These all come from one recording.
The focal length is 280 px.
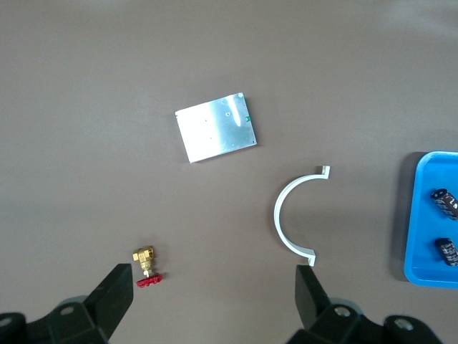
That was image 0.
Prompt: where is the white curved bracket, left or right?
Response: right

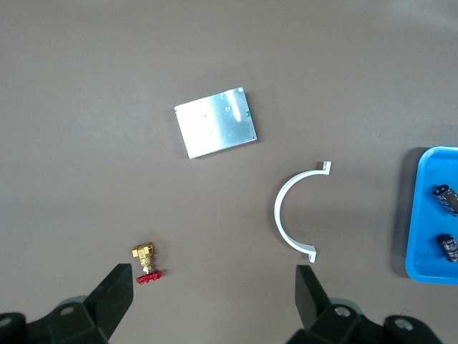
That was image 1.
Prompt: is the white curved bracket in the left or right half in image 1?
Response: right

